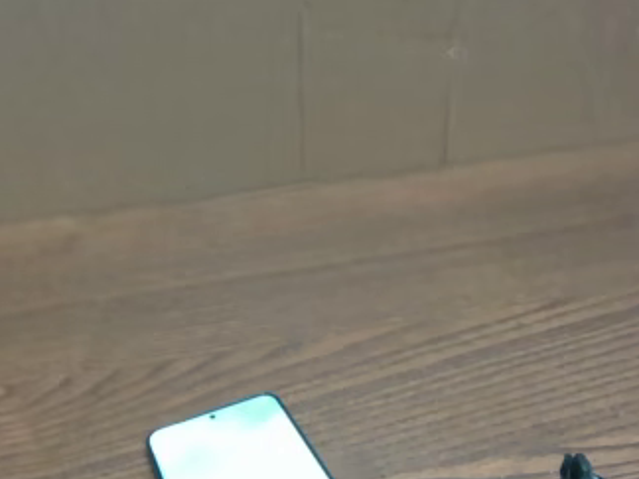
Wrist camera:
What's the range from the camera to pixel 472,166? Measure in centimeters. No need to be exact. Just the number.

67

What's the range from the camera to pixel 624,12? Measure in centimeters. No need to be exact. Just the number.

66

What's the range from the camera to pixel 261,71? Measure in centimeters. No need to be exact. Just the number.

59

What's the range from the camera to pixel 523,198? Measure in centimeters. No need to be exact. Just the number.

60

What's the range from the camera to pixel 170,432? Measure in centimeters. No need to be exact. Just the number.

33

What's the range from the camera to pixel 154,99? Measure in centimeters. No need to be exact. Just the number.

58

